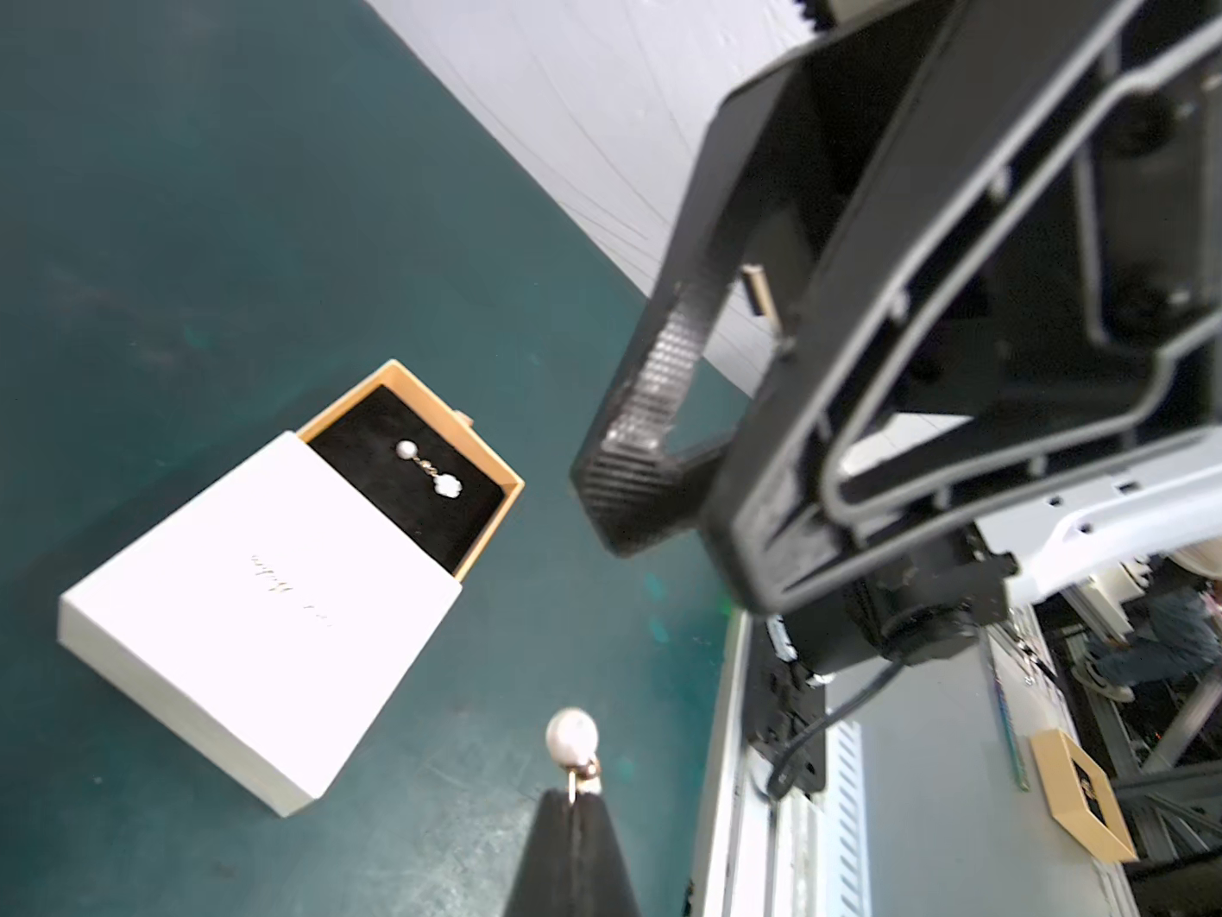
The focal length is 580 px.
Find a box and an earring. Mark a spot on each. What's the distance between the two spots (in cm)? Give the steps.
Box: pixel (260, 620), depth ≈ 18.6 cm
Earring: pixel (450, 487), depth ≈ 27.8 cm
Gap across the image ≈ 5.9 cm
Depth gap = 27.8 - 18.6 = 9.2 cm
Distance = √(gap across the image² + depth gap²) = √(5.9² + 9.2²) = 10.9 cm
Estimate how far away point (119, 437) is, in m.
0.220
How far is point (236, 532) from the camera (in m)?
0.194
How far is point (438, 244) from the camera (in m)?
0.397
